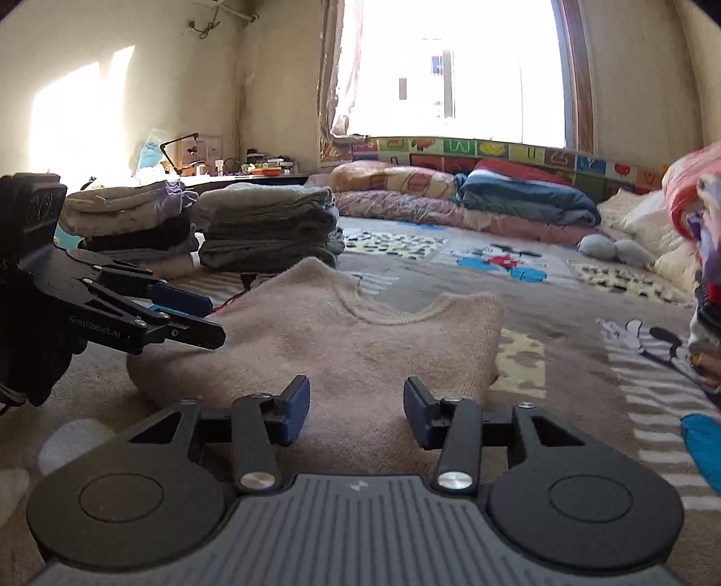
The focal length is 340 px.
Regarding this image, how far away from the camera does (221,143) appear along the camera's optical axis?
2.036 m

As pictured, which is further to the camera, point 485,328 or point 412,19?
point 412,19

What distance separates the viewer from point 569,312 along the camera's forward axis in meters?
0.401

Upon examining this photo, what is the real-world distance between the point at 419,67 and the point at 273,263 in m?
1.662

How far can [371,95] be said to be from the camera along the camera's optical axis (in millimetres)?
1657

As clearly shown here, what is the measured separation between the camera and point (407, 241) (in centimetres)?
86.6

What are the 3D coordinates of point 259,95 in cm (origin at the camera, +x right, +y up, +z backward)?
(-68.3, 147.4, -197.5)

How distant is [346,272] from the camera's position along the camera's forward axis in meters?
0.547

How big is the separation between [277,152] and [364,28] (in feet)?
3.327

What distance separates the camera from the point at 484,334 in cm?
21.3

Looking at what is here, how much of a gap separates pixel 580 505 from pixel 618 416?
234mm

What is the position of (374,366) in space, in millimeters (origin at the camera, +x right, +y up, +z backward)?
(10, -35, -190)

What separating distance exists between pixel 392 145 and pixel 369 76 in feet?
1.606

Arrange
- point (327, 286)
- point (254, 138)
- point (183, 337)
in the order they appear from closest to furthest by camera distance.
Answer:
point (183, 337) → point (327, 286) → point (254, 138)

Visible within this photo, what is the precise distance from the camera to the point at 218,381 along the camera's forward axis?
0.517ft

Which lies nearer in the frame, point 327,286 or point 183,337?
point 183,337

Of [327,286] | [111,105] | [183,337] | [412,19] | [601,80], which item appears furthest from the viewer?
[412,19]

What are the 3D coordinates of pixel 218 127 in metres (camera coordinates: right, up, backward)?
(-0.964, 1.240, -1.978)

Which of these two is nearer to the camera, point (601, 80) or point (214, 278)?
point (214, 278)

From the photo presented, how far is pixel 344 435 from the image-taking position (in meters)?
0.130

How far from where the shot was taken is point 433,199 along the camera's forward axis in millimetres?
1265

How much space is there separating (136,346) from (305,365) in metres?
0.098

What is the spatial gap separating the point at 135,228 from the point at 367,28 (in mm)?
1911
